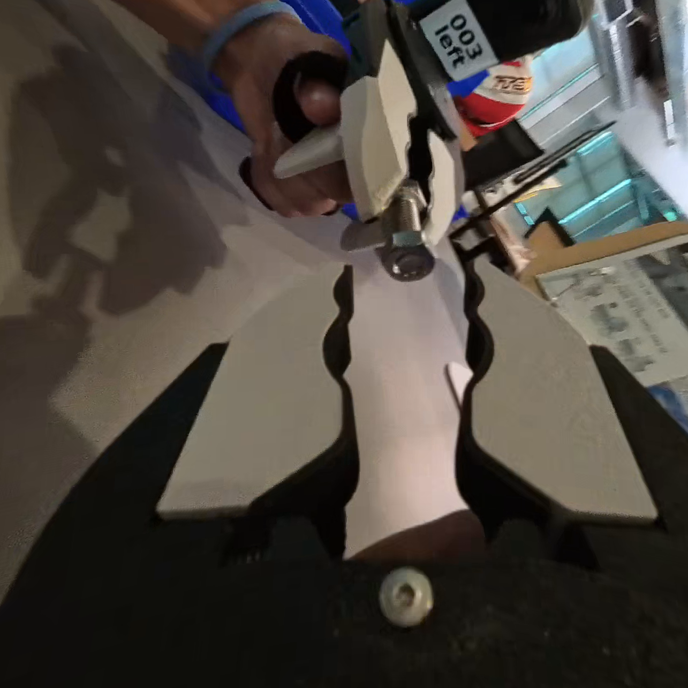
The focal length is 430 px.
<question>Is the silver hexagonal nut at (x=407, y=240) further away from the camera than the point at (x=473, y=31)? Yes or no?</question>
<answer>No.</answer>
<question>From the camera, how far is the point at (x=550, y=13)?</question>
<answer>Approx. 17.5 cm.</answer>
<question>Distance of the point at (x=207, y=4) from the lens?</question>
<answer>Approx. 24.5 cm.</answer>
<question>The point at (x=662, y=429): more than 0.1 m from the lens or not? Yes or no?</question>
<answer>No.</answer>
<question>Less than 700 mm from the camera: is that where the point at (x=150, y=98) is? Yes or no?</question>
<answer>Yes.</answer>
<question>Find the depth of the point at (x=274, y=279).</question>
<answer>Approx. 30.5 cm.</answer>
